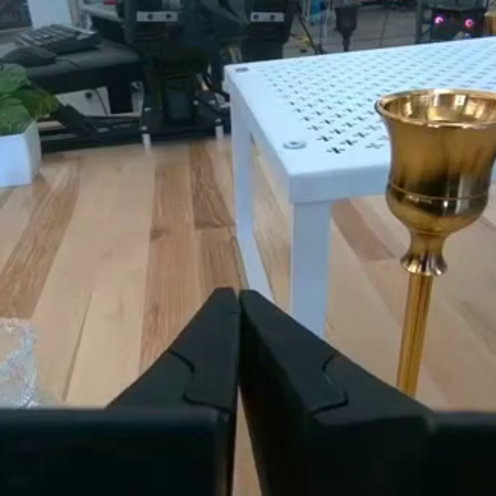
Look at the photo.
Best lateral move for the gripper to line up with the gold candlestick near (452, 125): right.
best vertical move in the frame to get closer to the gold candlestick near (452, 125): up
